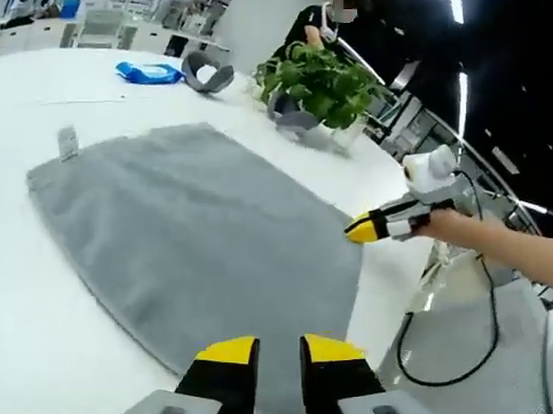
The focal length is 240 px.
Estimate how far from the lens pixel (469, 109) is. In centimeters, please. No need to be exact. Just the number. 314
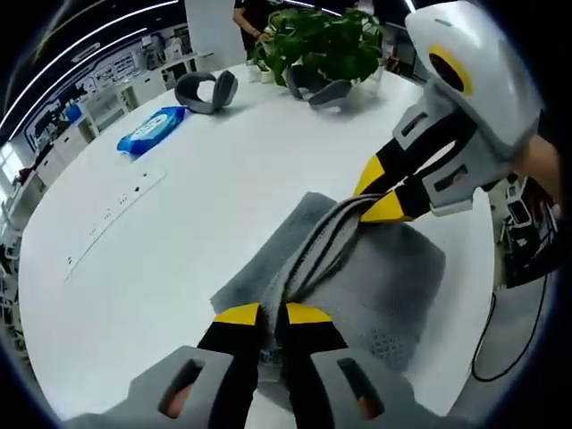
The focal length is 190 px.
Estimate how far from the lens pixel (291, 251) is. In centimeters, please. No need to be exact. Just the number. 18
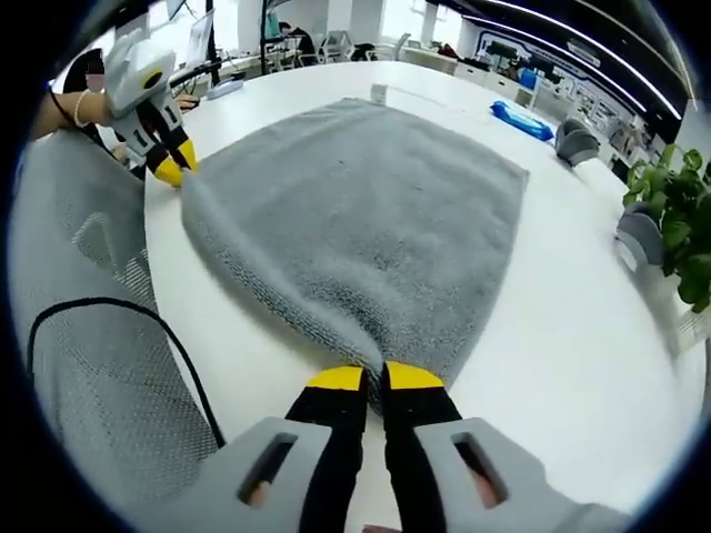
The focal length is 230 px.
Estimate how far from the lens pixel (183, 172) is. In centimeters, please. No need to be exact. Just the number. 19
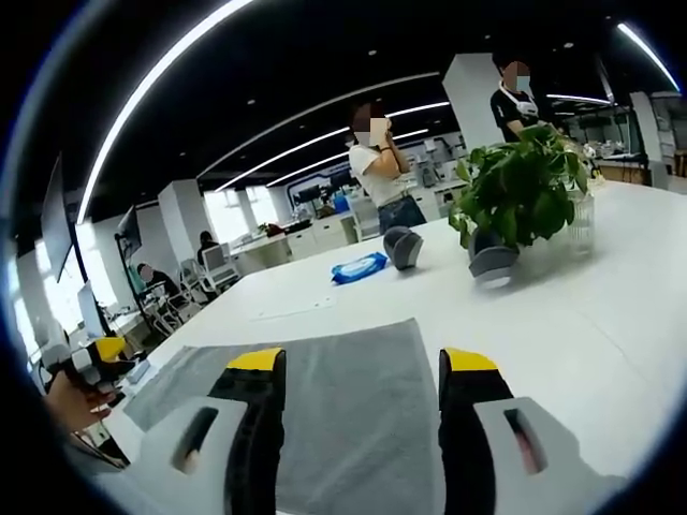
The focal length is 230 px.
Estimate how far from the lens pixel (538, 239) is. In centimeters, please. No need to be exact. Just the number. 48
